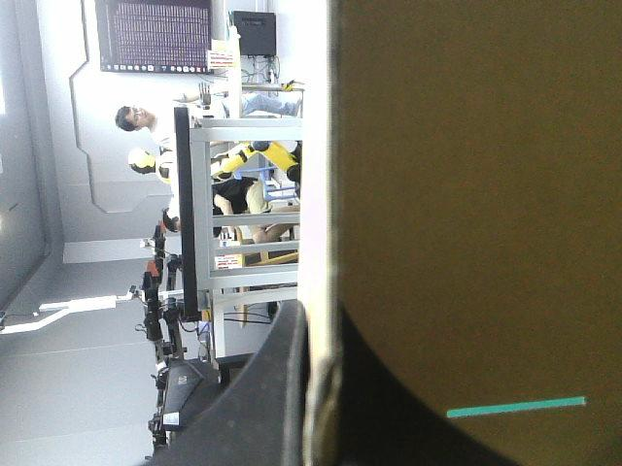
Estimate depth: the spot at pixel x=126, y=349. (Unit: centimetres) It's roughly 408.0 centimetres from the lens.
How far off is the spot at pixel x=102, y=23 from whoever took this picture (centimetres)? Around 464.8 centimetres.
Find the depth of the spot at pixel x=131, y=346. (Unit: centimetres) 412.4 centimetres, roughly.
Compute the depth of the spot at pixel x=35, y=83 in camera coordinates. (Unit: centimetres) Approximately 470.6 centimetres.
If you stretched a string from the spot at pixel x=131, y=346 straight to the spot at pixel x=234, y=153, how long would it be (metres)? Looks like 2.183 metres.
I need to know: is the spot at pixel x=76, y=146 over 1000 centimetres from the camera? no
